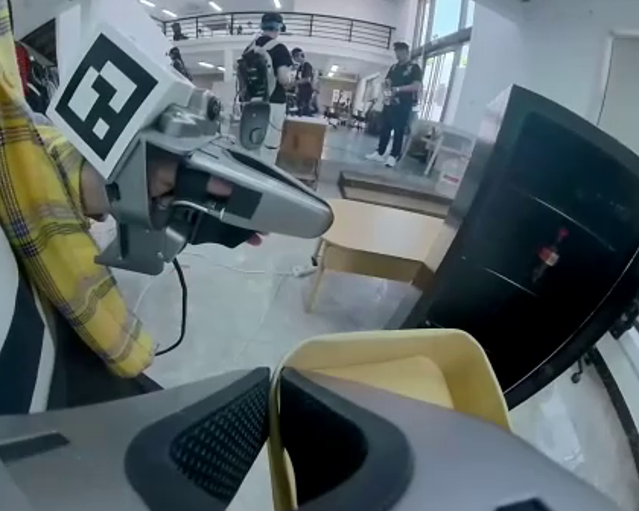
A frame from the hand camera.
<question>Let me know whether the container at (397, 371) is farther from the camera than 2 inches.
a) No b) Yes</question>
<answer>b</answer>
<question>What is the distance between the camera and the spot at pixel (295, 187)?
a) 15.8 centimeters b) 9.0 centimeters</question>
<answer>a</answer>
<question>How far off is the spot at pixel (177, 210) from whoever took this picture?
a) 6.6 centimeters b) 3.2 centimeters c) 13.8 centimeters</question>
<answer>c</answer>
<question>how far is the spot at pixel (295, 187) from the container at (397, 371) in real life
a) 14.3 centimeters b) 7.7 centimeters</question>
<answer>a</answer>
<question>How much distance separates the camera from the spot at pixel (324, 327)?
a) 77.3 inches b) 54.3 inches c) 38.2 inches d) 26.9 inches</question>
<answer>c</answer>
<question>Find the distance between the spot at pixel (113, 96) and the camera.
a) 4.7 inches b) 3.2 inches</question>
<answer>b</answer>
